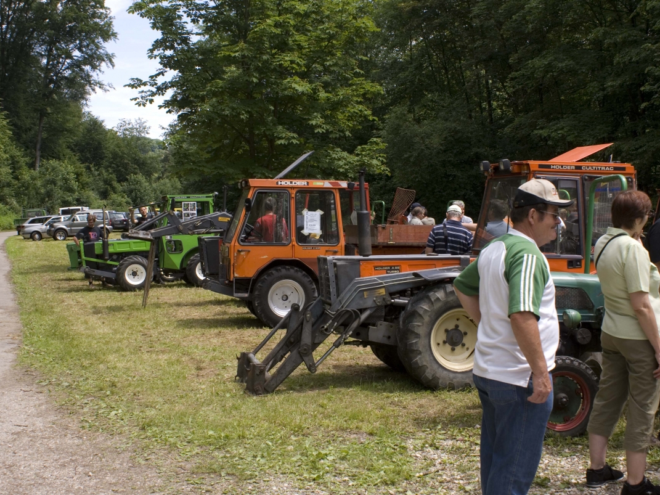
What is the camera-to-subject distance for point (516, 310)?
283cm

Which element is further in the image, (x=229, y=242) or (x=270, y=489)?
(x=229, y=242)

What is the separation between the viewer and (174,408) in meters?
6.32

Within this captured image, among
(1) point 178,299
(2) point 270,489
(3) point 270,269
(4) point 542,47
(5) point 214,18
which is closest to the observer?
(2) point 270,489

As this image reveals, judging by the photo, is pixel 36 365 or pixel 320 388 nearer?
pixel 320 388

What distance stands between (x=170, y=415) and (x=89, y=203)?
63359 millimetres

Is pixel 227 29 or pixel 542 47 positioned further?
pixel 542 47

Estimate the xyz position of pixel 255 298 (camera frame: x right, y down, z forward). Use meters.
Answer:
(-1.17, 0.80, 10.88)

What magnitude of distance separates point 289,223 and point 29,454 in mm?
6439

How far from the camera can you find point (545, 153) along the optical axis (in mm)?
26672

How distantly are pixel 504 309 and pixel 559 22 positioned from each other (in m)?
23.9

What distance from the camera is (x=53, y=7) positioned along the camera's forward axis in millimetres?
65825

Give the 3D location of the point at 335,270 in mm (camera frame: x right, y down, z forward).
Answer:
(59, 243, 7386)

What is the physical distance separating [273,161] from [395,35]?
1517 centimetres

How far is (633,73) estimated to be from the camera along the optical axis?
19903mm

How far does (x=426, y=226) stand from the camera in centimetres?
1294

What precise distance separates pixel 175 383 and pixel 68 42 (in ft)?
231

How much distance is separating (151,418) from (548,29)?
23.3 meters

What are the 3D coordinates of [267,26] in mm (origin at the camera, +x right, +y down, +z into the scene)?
(-1715, -6039, 18951)

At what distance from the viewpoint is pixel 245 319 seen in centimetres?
1195

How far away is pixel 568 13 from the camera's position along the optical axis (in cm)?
2261

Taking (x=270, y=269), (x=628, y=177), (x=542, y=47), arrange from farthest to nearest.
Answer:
(x=542, y=47)
(x=270, y=269)
(x=628, y=177)

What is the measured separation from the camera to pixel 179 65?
20.0 m
